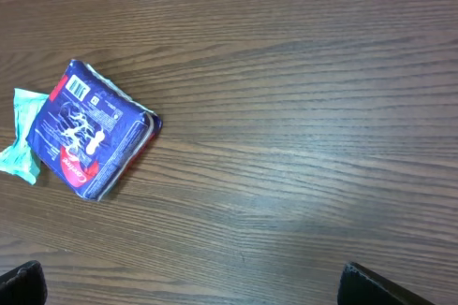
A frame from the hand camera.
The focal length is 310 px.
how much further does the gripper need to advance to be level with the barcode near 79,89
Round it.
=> About 29 cm along the axis.
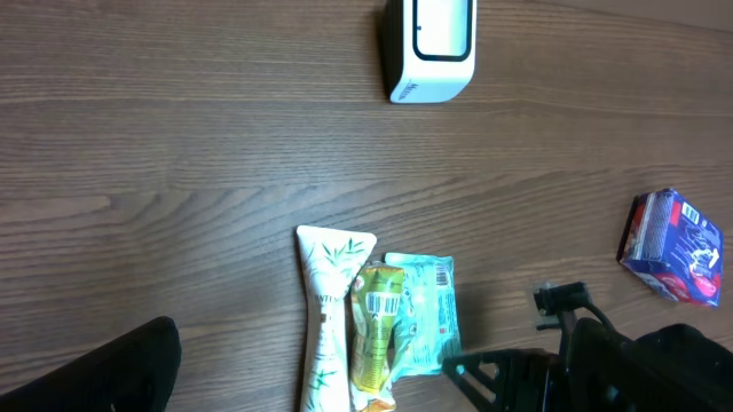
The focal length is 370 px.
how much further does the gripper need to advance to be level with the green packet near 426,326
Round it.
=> About 21 cm along the axis.
